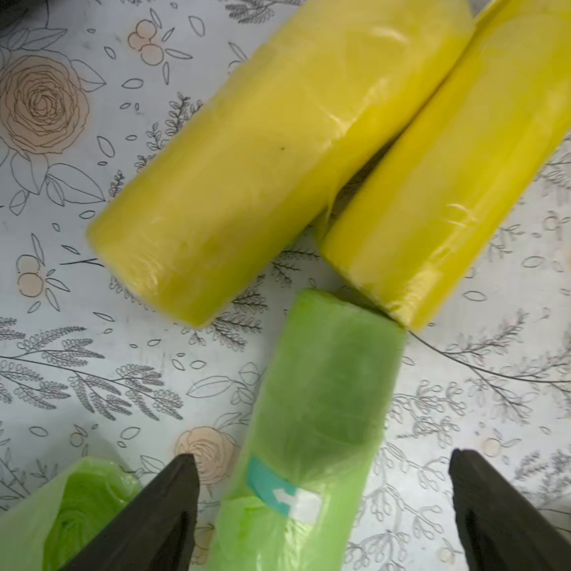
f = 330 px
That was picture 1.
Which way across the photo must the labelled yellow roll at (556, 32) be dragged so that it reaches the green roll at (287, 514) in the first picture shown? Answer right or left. left
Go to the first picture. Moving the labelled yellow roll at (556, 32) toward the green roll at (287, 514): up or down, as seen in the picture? down
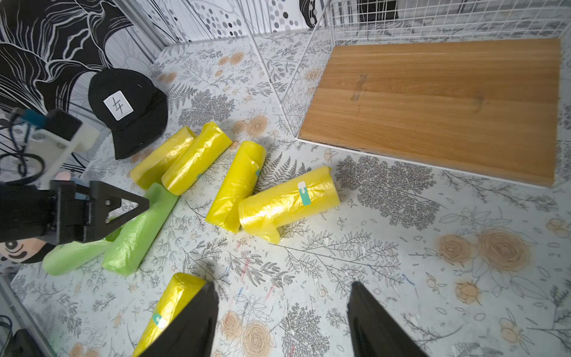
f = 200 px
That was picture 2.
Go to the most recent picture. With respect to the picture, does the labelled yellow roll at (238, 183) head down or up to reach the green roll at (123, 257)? down
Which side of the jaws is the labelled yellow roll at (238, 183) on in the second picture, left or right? left
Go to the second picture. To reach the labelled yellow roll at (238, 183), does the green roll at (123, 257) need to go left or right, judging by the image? right
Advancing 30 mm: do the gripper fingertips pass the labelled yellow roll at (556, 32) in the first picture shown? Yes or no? no
